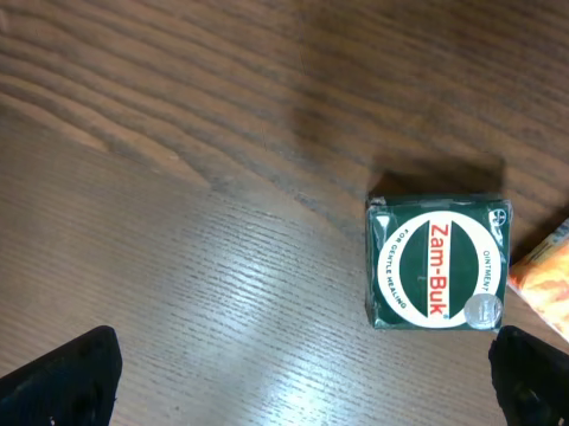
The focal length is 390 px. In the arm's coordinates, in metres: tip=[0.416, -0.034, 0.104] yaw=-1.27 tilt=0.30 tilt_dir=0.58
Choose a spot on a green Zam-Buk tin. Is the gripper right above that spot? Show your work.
Green Zam-Buk tin: at (439, 263)
Spot straight below the gripper: (318, 242)
Gap right in the image ≈ 0.056 m
Gap up in the image ≈ -0.002 m
Image right, in the arm's axes = (cos(yaw), sin(yaw)) = (cos(-1.27), sin(-1.27)) = (0.296, -0.955)
Image up, in the arm's axes = (-sin(yaw), cos(yaw)) = (0.955, 0.296)
Move = gap right × image right + gap up × image up = 0.056 × (0.296, -0.955) + (-0.002) × (0.955, 0.296) = (0.015, -0.054) m
New position = tip + move = (0.416, -0.034) + (0.015, -0.054) = (0.431, -0.088) m
Length of the move = √(0.015² + (-0.054)²) = 0.056 m
Lined up (within 0.02 m)? 0.056 ≥ 0.02, so no
